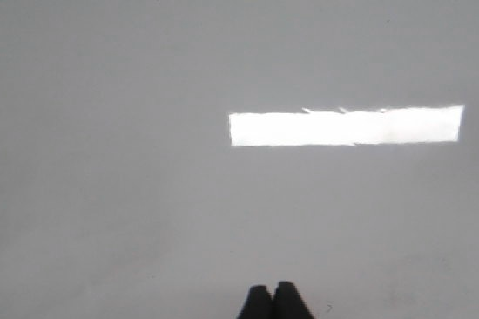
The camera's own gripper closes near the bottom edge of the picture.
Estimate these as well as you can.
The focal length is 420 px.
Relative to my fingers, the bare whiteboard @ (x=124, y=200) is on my left.
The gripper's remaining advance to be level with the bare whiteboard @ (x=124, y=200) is 6.3 inches.
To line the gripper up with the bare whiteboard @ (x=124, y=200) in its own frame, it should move 3.7 inches to the left and 1.0 inches down.
